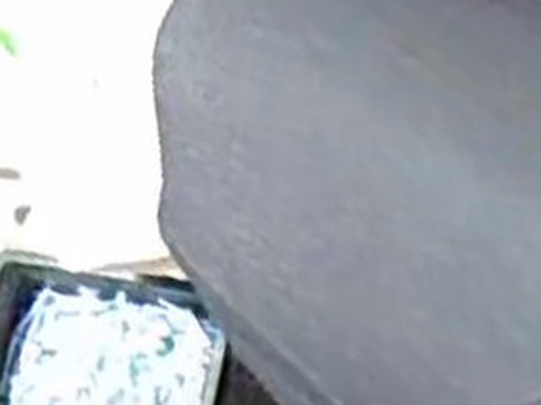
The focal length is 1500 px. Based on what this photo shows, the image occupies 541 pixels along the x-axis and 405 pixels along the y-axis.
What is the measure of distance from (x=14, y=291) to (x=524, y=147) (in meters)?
0.37

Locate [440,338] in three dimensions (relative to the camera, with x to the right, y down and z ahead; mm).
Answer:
(58, 46, 513)

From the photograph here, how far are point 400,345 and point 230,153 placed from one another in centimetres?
9.2

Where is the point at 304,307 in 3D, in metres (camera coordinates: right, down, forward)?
(0.012, 0.037, 0.537)

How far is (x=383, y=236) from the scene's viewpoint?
0.52 m

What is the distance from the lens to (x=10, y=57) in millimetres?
921

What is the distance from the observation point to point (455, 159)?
0.52 m

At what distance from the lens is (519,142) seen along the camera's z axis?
1.701 feet

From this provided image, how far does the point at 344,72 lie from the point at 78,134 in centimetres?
43.2

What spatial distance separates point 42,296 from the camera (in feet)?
2.73

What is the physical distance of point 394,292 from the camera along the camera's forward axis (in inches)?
20.40

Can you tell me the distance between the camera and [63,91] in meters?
0.93

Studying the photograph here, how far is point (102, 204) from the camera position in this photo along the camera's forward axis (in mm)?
952

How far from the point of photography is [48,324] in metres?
0.83

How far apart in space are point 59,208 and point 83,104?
2.79 inches

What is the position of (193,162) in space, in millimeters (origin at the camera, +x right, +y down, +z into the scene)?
(-28, -15, 553)
